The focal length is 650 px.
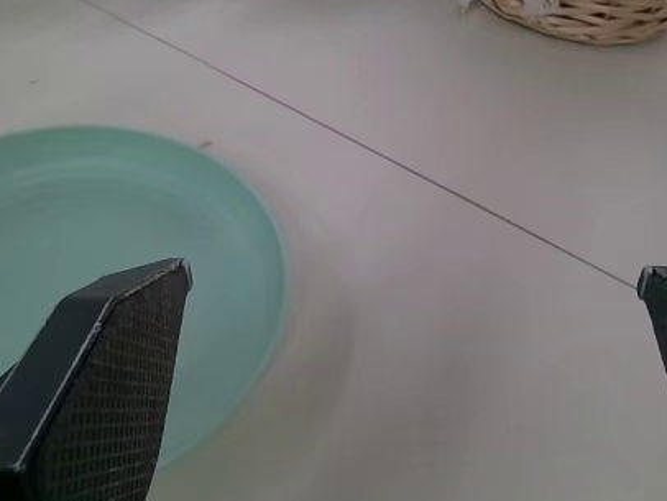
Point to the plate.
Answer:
(17,283)

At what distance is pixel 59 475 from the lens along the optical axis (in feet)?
0.199

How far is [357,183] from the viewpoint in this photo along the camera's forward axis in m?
0.368

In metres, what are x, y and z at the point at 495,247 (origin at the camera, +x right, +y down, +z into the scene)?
(0.086, -0.002, 0.347)

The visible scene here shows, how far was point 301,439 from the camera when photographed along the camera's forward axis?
255mm

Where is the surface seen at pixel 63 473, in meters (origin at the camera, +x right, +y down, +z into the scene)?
(-0.026, 0.021, 0.061)

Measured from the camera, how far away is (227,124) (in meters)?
0.389

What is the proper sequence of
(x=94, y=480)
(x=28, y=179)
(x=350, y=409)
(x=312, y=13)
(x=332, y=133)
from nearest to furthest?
(x=94, y=480) → (x=350, y=409) → (x=28, y=179) → (x=332, y=133) → (x=312, y=13)

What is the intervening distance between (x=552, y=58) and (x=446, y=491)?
357 millimetres

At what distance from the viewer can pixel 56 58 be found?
0.411 meters

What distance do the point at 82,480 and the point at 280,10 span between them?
462 mm

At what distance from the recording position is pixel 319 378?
0.904 feet

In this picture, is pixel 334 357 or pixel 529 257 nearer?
pixel 334 357

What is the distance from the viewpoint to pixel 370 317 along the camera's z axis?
0.303 metres

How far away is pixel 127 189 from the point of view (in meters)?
0.328

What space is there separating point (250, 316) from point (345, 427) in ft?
0.206

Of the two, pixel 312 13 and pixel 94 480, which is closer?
pixel 94 480

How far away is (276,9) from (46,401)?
0.463m
